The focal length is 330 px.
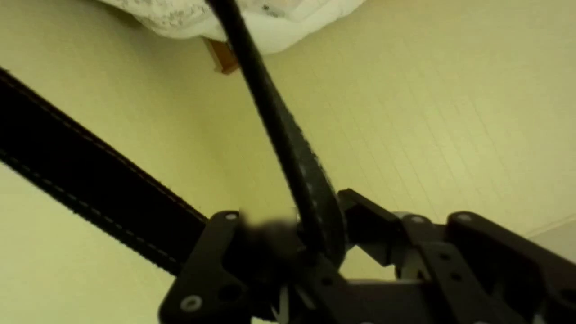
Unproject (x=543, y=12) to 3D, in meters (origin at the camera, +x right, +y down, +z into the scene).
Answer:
(1.203, -0.723, 1.576)

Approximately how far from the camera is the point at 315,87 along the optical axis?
163.0cm

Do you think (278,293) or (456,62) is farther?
(456,62)

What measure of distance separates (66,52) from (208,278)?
1.166 m

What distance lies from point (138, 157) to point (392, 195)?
117.0 cm

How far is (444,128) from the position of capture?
1.628 meters

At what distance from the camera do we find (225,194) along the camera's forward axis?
1682mm

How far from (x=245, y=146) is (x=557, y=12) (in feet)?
5.361

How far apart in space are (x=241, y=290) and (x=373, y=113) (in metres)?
1.622

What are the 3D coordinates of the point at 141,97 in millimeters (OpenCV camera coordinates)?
(-584, -264, 1298)

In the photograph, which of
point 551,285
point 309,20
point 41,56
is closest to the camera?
point 551,285

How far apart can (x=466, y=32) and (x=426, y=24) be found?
7.73 inches

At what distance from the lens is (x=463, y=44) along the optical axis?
1595 millimetres

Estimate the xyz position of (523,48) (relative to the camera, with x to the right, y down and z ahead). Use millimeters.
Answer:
(1117, -557, 1587)

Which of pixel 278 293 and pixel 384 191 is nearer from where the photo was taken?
pixel 278 293

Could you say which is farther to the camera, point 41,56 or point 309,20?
point 309,20

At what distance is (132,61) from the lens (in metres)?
1.320

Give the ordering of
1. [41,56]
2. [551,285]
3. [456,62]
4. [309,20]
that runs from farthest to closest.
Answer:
1. [456,62]
2. [309,20]
3. [41,56]
4. [551,285]

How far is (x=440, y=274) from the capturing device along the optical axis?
3.51 inches

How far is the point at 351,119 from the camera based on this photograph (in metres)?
1.636

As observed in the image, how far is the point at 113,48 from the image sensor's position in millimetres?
1224

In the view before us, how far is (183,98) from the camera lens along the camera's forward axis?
5.343 ft

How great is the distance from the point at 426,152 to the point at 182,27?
124.1 centimetres
